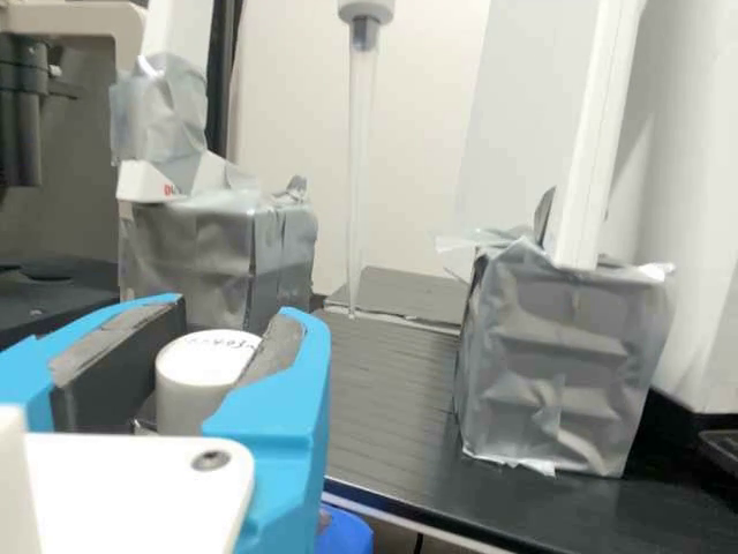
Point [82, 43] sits 14.7 inches from the camera.
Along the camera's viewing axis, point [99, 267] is 19.4 inches out.
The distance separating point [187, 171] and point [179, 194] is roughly 0.7 inches.
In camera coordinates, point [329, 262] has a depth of 44.6 inches.
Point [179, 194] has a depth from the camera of 13.4 inches.
